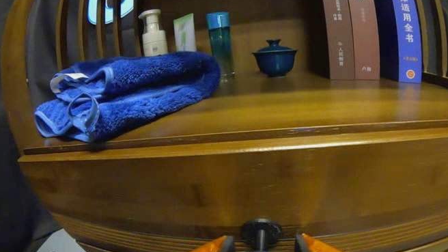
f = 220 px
the desk at (x=342, y=104) z-depth: 14.7 centimetres
the surface at (x=156, y=174) camera range: 12.2 centimetres
depth to the surface at (x=376, y=98): 15.6 centimetres
the surface at (x=422, y=109) depth estimate: 11.6 centimetres
